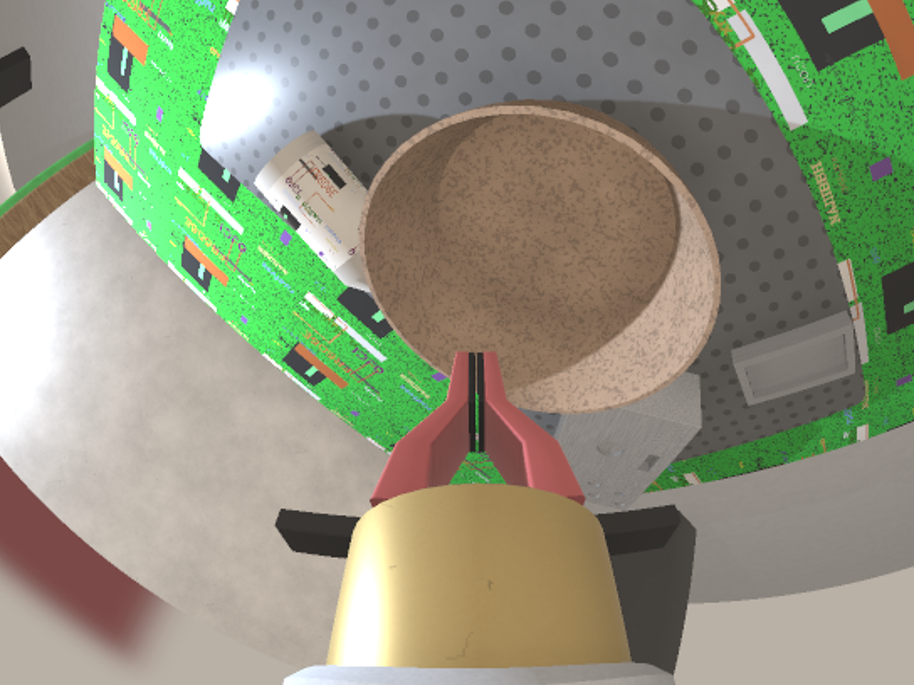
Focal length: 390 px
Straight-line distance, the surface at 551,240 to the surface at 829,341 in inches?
~9.8 inches

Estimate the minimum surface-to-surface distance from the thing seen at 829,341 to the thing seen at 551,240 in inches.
~3.6 inches

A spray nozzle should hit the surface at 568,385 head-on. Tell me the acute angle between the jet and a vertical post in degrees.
~83°

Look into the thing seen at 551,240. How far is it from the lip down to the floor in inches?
~3.3 inches

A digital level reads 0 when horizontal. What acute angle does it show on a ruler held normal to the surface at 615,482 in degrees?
~89°

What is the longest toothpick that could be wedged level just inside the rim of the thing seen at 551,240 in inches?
~7.9 inches

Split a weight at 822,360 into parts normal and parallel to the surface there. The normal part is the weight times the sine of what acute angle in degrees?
~89°

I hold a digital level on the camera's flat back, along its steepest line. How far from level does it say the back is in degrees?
~51°

